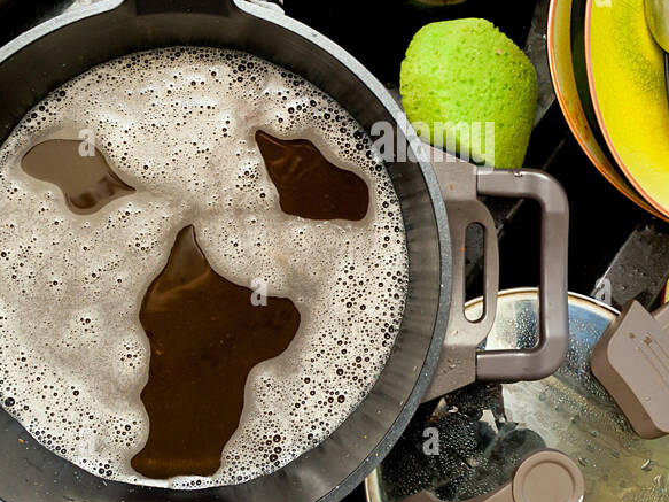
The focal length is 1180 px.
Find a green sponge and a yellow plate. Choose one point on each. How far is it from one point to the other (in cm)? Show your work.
Green sponge: at (471, 92), depth ≈ 60.9 cm
Yellow plate: at (643, 60), depth ≈ 55.7 cm
Gap in the image plane ≈ 8.1 cm
Depth gap = 60.9 - 55.7 = 5.2 cm
Total distance = √(gap in the image plane² + depth gap²) = √(8.1² + 5.2²) = 9.6 cm
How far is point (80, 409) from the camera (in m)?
0.639
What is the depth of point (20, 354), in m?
0.634
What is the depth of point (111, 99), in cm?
64.0
